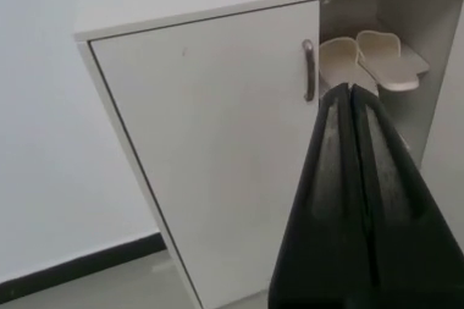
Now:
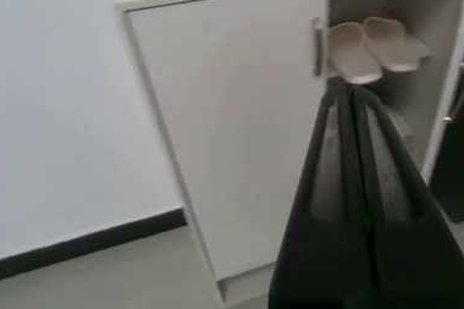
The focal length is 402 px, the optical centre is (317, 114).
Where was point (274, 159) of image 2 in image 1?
[263, 187]
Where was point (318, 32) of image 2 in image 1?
[309, 53]
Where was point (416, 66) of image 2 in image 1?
[415, 84]
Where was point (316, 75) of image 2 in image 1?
[308, 100]
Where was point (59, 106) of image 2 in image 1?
[30, 130]
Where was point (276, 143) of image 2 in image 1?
[266, 171]
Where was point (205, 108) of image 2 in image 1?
[186, 139]
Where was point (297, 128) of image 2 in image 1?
[288, 155]
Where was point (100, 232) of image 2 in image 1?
[81, 258]
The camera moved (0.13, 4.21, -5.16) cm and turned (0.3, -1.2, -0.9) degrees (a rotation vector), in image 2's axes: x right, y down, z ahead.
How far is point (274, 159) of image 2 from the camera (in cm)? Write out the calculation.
In image 1: (263, 187)
Lens distortion: small
With the camera's turn undone = (263, 187) rotated by (-0.3, 1.2, 0.9) degrees = (270, 188)
Parallax in y = 188 - 159 = 29 px
Pixels from centre = 188 - 114 = 74 px
Depth = (focal length * move down - pixels from centre * move ahead) / parallax = (402 * 4.21 - 74 * (-5.16)) / 29 = (1692.42 - (-381.84)) / 29 = 2074.26 / 29 = 71.5 cm
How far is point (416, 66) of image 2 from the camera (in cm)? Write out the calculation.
In image 1: (415, 84)
Lens distortion: small
With the camera's turn undone = (415, 84) rotated by (-0.3, 1.2, 0.9) degrees = (424, 88)
Parallax in y = 88 - 66 = 22 px
Pixels from centre = 88 - 114 = -26 px
Depth = (focal length * move down - pixels from centre * move ahead) / parallax = (402 * 4.21 - (-26) * (-5.16)) / 22 = (1692.42 - 134.16) / 22 = 1558.26 / 22 = 70.8 cm
